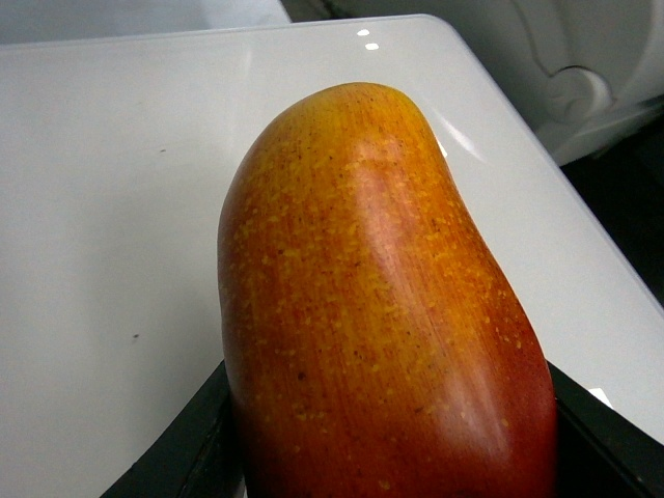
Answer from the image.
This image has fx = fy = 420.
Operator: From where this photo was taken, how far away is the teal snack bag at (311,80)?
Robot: There isn't a teal snack bag in this view.
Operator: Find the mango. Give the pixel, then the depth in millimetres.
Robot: (374,312), 60 mm
